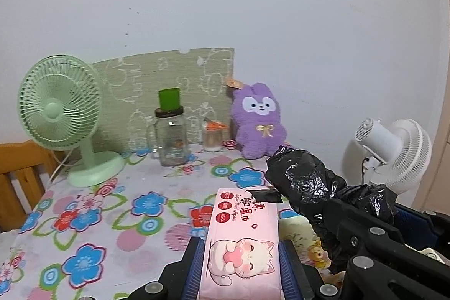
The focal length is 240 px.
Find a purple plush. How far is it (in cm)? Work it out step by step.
Pixel: (260, 134)
Edges: (237, 126), (279, 114)
Size in the image = √((279 - 237)² + (126 - 114)²) = 44 px
Real size ≈ 11.8 cm
Distance = focal length × real size / size in the image = 240 × 11.8 / 44 = 64.4 cm
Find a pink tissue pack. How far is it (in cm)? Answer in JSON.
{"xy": [241, 281], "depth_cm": 10.9}
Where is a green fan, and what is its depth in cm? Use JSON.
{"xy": [58, 106], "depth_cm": 35.0}
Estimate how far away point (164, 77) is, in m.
0.592
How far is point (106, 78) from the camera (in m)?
0.546
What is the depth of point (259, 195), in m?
0.149
